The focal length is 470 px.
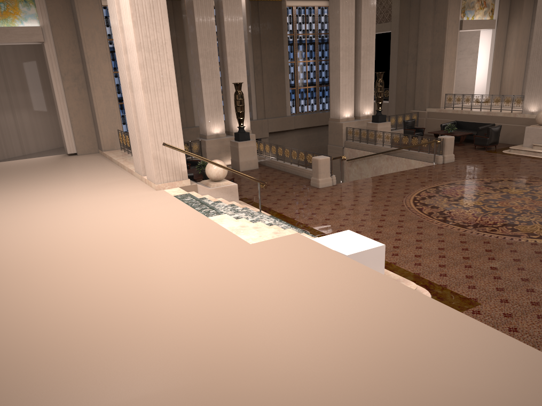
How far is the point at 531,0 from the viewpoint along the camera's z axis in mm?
22470

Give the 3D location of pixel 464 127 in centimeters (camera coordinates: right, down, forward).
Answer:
(788, -305, 1963)

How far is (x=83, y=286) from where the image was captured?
5.35 metres

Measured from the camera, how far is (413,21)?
860 inches

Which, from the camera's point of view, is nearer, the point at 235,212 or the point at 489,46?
the point at 235,212

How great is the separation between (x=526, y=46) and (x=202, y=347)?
24340 mm

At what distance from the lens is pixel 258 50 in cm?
2451

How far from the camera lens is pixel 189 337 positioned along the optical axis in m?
4.15

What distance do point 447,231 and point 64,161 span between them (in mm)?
10841

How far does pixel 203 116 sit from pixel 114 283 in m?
12.2

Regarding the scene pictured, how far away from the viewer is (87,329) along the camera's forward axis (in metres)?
4.39

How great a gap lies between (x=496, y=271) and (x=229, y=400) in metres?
5.66

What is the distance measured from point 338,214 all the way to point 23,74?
638 inches

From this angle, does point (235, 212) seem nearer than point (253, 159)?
Yes

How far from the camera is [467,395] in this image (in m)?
3.19

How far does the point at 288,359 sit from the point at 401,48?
21.5 meters

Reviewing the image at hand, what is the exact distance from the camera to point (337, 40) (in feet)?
62.1

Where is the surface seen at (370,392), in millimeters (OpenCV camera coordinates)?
(720, 1371, 3273)

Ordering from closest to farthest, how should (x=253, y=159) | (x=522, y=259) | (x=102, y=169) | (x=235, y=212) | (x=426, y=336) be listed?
(x=426, y=336) → (x=522, y=259) → (x=235, y=212) → (x=102, y=169) → (x=253, y=159)

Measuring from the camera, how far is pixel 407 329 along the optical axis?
4.07m

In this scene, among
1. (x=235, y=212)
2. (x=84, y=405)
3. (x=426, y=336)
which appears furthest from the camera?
(x=235, y=212)

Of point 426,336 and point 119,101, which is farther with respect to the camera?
point 119,101

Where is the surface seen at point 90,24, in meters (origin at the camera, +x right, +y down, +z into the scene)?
(-5.07, -4.96, 13.86)
